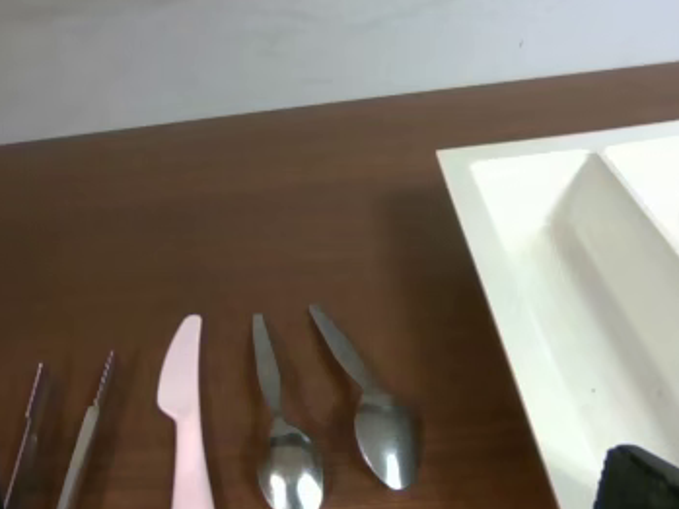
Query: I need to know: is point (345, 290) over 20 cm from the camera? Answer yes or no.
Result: yes
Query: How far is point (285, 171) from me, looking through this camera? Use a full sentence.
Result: Point (285, 171) lies at roughly 51.2 cm from the camera.
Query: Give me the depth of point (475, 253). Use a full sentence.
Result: Looking through the camera, point (475, 253) is about 32.3 cm away.
